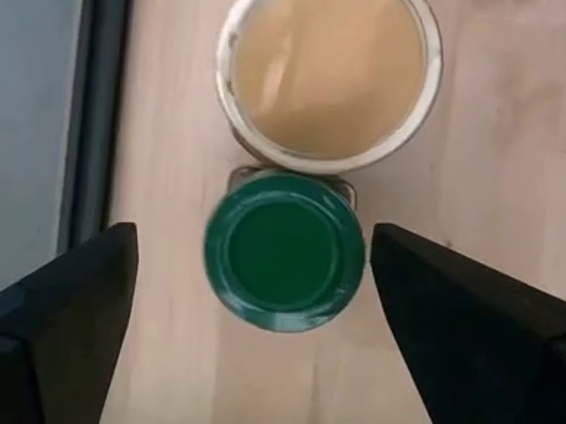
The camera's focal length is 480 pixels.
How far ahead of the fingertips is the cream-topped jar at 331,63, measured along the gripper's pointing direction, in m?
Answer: 0.028 m.
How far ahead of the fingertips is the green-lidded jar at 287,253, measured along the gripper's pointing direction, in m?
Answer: 0.015 m.
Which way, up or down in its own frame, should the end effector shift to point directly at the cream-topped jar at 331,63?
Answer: Up.
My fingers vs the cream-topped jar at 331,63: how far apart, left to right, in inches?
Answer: Right: 0.8 in.
